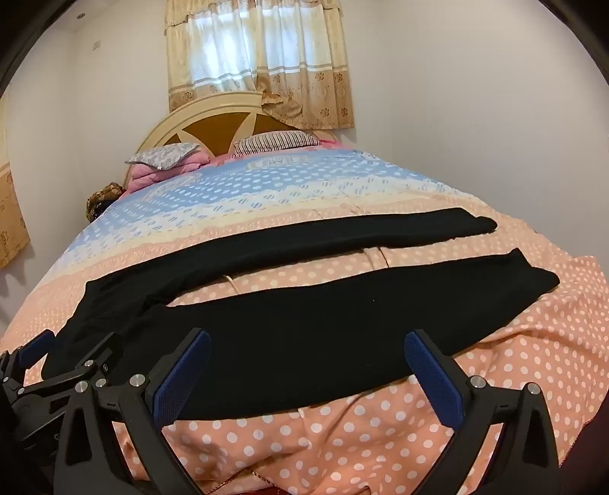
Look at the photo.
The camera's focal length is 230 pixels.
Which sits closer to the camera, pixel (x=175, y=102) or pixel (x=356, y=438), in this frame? Pixel (x=356, y=438).
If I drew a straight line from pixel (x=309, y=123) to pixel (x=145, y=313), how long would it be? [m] 1.9 m.
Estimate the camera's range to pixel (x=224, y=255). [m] 0.4 m.
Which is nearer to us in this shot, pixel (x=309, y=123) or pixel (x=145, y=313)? Pixel (x=145, y=313).
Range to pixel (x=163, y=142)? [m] 1.5 m.
